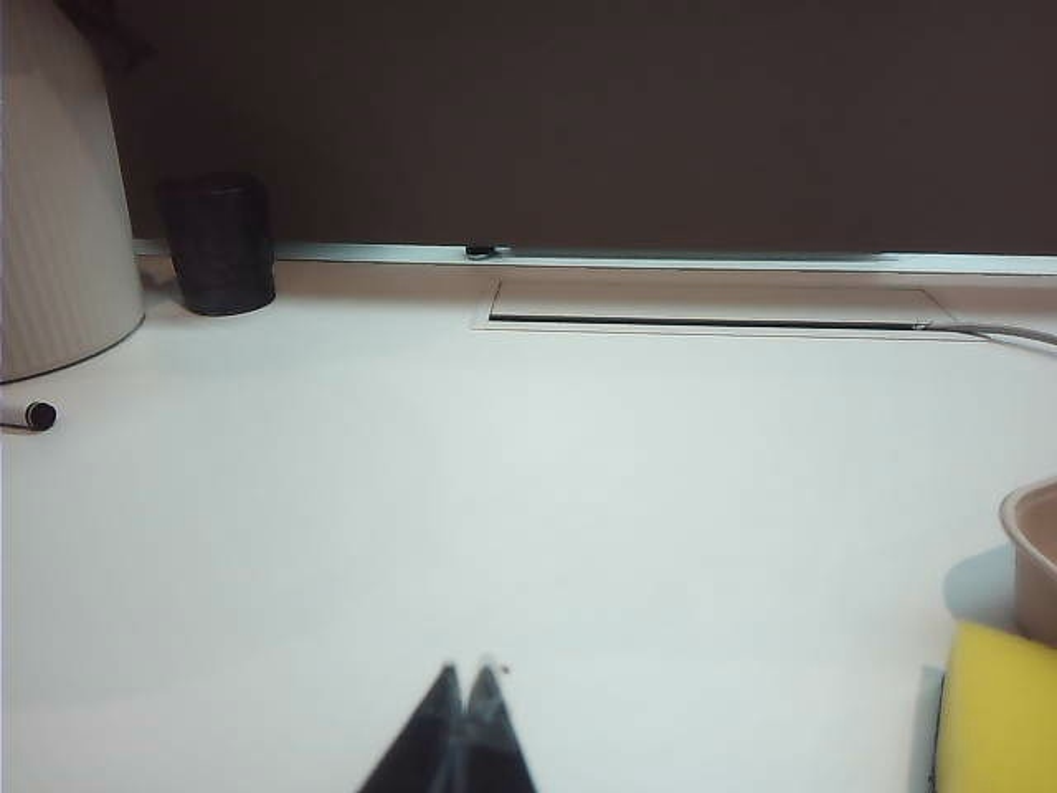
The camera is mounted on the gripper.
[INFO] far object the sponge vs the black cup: the black cup
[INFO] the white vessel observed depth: 0.466 metres
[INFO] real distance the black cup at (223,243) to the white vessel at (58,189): 0.119 metres
